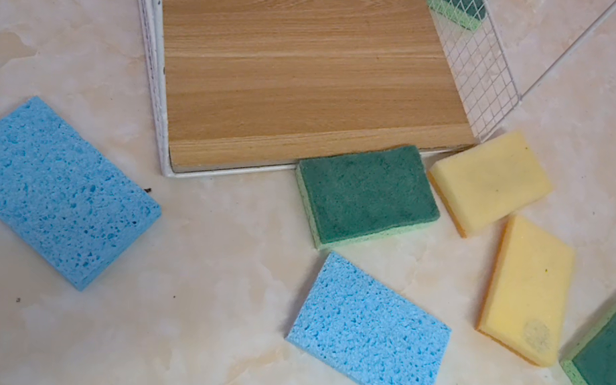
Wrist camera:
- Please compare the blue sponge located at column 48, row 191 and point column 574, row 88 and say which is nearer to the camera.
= blue sponge located at column 48, row 191
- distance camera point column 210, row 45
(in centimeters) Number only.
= 41.4
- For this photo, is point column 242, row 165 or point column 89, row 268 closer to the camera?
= point column 89, row 268
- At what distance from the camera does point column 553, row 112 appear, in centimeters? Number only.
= 51.4
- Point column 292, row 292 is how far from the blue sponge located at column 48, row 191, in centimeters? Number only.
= 18.4
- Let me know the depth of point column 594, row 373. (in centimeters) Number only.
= 36.7
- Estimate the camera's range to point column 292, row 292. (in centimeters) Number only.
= 35.3
